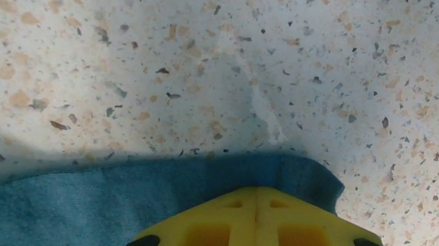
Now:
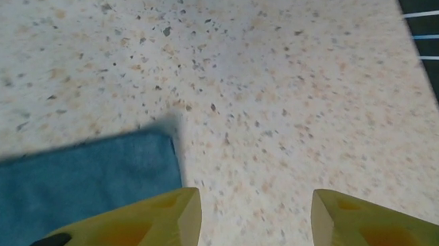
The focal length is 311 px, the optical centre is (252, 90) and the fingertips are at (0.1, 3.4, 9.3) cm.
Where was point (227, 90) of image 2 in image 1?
[410, 100]
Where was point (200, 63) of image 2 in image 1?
[384, 50]
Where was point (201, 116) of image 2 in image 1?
[366, 134]
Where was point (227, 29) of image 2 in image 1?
[435, 2]
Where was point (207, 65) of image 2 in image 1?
[394, 55]
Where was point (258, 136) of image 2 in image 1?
[433, 174]
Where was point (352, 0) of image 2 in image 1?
out of view
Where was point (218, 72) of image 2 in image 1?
[405, 69]
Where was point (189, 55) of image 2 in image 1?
[372, 34]
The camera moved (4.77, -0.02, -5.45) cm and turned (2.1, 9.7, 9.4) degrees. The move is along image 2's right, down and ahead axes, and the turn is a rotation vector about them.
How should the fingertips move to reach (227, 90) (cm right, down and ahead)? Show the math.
Same point in image 1: (410, 100)
Lens distortion: small
Without the rotation = (410, 100) rotated by (-2.1, -9.7, -9.4) degrees = (349, 90)
Shift in x = 349 - 227 = 122 px
Pixels from centre = 349 - 252 = 97 px
Depth = (focal length * move right - pixels from centre * move ahead) / shift = (311 * 4.77 - 97 * (-5.45)) / 122 = (1483.47 - (-528.65)) / 122 = 2012.12 / 122 = 16.5 cm
Right of the camera = (x - centre x) * depth / focal length = (227 - 252) * 16.5 / 311 = -1.3 cm
Down from the camera = (y - centre y) * depth / focal length = (90 - 90) * 16.5 / 311 = 0.0 cm
From the fingertips = (right, down, depth) - fingertips = (-1.3, 0.0, 16.5) - (0.1, 3.4, 9.3) = (-1.4, -3.4, 7.2) cm
Between the fingers? no
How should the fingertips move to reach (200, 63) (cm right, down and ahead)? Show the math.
Same point in image 1: (384, 50)
Lens distortion: small
Without the rotation = (384, 50) rotated by (-2.1, -9.7, -9.4) degrees = (318, 48)
Shift in x = 318 - 200 = 118 px
Pixels from centre = 318 - 252 = 66 px
Depth = (focal length * move right - pixels from centre * move ahead) / shift = (311 * 4.77 - 66 * (-5.45)) / 118 = (1483.47 - (-359.7)) / 118 = 1843.17 / 118 = 15.6 cm
Right of the camera = (x - centre x) * depth / focal length = (200 - 252) * 15.6 / 311 = -2.6 cm
Down from the camera = (y - centre y) * depth / focal length = (63 - 90) * 15.6 / 311 = -1.4 cm
From the fingertips = (right, down, depth) - fingertips = (-2.6, -1.4, 15.6) - (0.1, 3.4, 9.3) = (-2.7, -4.8, 6.3) cm
Between the fingers? no
